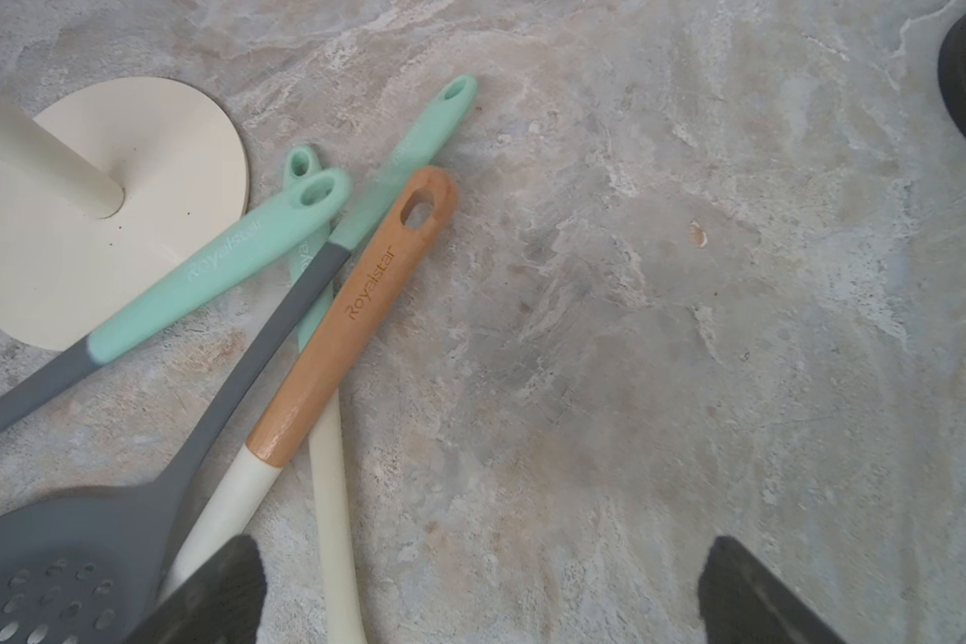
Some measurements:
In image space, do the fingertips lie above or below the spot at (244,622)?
The fingertips appear above the spot at (244,622) in the camera image.
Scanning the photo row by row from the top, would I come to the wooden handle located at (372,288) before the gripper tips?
Yes.
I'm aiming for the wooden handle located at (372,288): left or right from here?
That's left.
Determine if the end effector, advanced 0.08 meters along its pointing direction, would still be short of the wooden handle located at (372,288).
yes
